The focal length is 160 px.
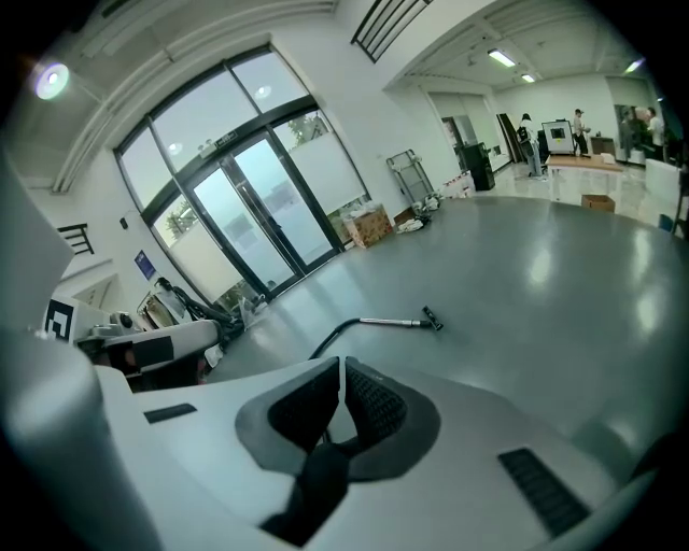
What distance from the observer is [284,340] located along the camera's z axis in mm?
1563

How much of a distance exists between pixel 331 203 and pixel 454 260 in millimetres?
2081

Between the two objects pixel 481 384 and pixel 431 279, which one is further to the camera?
pixel 431 279

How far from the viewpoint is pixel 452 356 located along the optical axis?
2.322 feet

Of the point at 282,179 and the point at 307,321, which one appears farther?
the point at 282,179

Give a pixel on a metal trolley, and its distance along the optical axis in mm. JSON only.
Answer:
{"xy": [407, 178], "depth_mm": 2425}

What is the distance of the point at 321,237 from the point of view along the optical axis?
2676 mm

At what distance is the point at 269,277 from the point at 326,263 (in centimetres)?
100.8

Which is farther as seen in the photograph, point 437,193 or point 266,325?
point 437,193

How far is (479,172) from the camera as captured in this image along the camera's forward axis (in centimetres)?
260.3

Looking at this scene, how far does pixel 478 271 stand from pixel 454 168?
324.7cm

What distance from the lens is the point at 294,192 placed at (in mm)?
2304

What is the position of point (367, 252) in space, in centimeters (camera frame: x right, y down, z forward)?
(33.3, -38.9, 234.0)

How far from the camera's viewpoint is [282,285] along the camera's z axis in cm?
268.7

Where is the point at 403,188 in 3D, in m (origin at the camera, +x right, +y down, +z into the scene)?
(0.991, -1.535, 2.469)

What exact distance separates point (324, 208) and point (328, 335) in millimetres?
2081

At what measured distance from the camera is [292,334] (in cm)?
159.1

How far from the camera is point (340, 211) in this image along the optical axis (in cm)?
266.0
